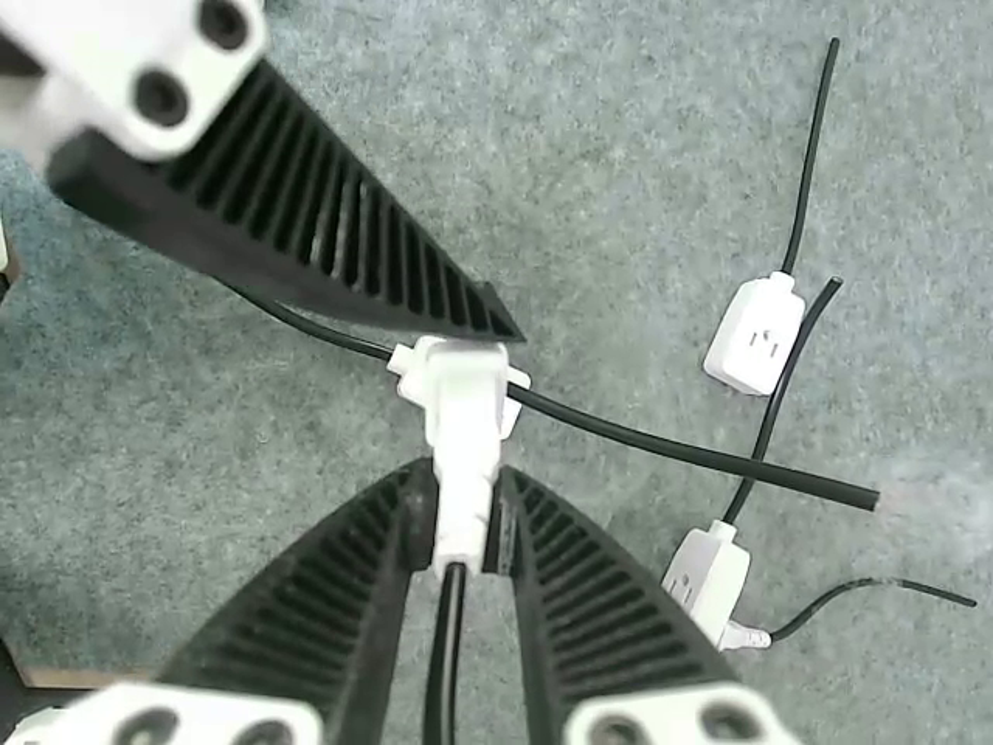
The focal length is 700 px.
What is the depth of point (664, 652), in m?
0.086
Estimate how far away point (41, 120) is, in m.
0.072
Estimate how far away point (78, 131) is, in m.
0.069
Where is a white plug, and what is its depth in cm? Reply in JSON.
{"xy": [761, 326], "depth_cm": 32.3}
